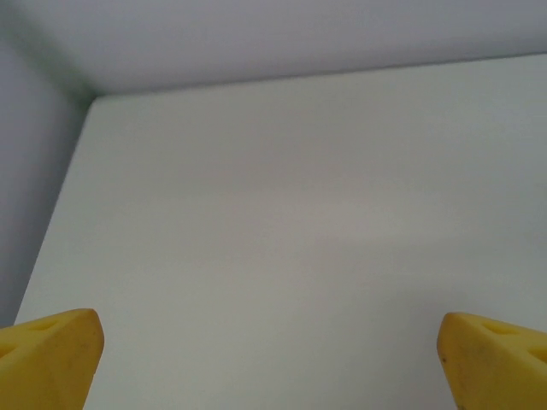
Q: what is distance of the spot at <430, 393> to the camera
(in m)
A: 0.282 m
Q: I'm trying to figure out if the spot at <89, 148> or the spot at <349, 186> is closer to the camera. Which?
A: the spot at <349, 186>
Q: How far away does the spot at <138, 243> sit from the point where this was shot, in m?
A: 0.392 m
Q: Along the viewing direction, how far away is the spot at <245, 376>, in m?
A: 0.314 m
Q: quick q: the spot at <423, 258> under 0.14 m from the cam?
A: no
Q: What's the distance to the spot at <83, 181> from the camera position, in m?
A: 0.446 m
